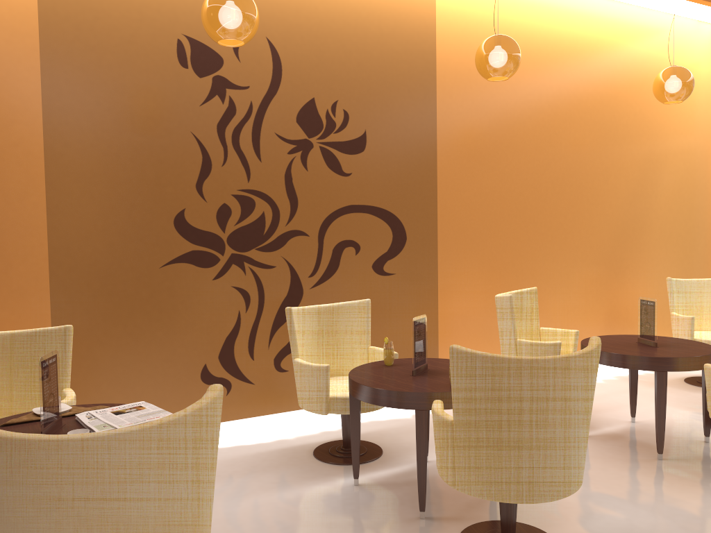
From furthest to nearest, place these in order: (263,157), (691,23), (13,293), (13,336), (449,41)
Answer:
(691,23), (449,41), (263,157), (13,293), (13,336)

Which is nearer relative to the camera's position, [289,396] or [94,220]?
[94,220]

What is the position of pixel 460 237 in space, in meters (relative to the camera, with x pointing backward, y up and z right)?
(-5.58, 0.27, 0.95)

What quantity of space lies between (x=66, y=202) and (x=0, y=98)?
731mm

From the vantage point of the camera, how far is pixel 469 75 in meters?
5.56

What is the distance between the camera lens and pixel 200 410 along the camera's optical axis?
1.83m

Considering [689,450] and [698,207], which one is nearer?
[689,450]

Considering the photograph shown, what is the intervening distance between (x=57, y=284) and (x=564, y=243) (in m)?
4.61

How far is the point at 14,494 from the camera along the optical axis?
5.23ft

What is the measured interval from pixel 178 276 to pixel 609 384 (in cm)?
416

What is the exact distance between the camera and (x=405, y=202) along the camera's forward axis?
5.29 m

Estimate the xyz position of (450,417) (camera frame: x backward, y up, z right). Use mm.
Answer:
(-2741, -672, 422)

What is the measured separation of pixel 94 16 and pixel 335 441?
3.34 meters

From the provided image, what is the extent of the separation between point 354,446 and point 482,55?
102 inches

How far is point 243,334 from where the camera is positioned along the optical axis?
4661 mm

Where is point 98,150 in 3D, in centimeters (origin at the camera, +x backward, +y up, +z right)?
(-413, 78, -172)

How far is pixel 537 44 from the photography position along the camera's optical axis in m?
5.93

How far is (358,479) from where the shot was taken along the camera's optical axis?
12.1ft

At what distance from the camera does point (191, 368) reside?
449cm

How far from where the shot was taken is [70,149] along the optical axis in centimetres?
405

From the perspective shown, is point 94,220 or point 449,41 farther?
point 449,41

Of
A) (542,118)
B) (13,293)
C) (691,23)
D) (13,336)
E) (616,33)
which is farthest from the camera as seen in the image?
(691,23)

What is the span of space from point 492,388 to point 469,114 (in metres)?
3.60
